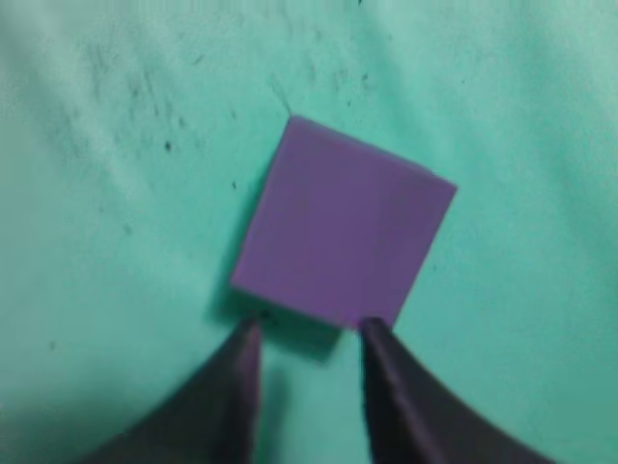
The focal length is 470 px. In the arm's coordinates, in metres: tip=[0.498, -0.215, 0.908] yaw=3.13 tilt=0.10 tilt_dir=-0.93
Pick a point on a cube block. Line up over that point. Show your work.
Cube block: pixel (343, 238)
Where the gripper would land: (311, 258)
Gap right in the image ≈ 0.010 m
Gap up in the image ≈ 0.007 m
Image right, in the arm's axes = (cos(yaw), sin(yaw)) = (cos(3.13), sin(3.13)) = (-1.000, 0.012)
Image up, in the arm's axes = (-sin(yaw), cos(yaw)) = (-0.012, -1.000)
Move = gap right * image right + gap up * image up = 0.010 * (-1.000, 0.012) + 0.007 * (-0.012, -1.000) = (-0.010, -0.007) m
Target = tip + move = (0.498, -0.215) + (-0.010, -0.007) = (0.488, -0.222) m
Length of the move = sqrt((-0.010)^2 + (-0.007)^2) = 0.012 m
Already lined up (within 0.02 m)? 0.012 < 0.02, so yes
